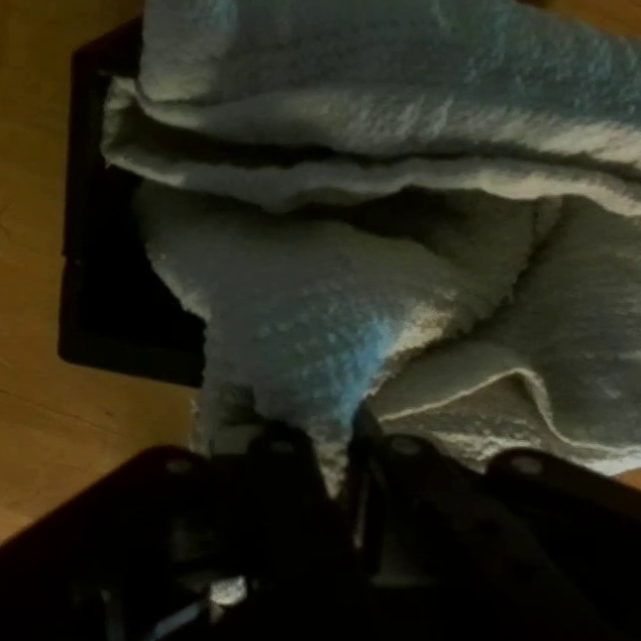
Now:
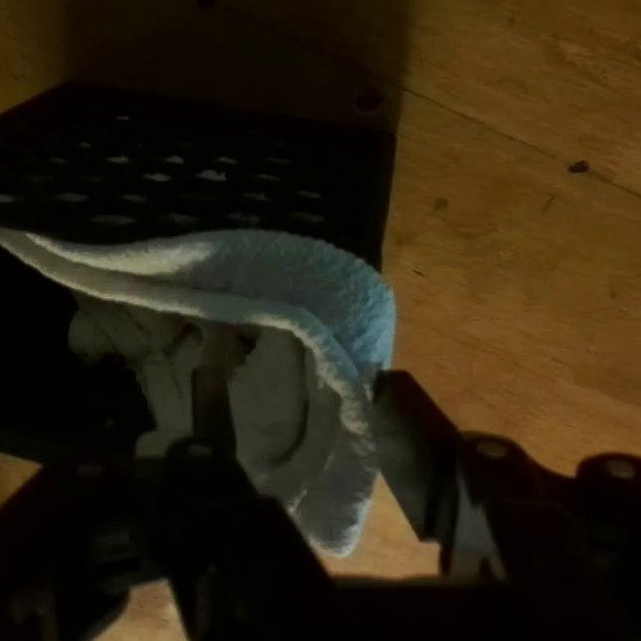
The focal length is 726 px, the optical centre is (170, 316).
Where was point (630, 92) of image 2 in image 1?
out of view
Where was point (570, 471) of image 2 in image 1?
out of view
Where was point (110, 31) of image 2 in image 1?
out of view
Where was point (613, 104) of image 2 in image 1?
out of view
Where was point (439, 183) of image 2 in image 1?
out of view
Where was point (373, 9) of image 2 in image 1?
out of view
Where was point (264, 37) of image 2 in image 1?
out of view
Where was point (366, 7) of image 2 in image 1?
out of view
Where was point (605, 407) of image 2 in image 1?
out of view
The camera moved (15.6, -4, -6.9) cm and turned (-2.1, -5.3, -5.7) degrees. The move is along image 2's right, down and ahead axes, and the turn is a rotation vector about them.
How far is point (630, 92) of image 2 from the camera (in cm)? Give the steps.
Match in image 1: out of view, so can't triangulate
Depth ≈ 24.3 cm
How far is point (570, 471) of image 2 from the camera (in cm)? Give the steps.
Match in image 1: out of view, so can't triangulate
Depth ≈ 31.8 cm
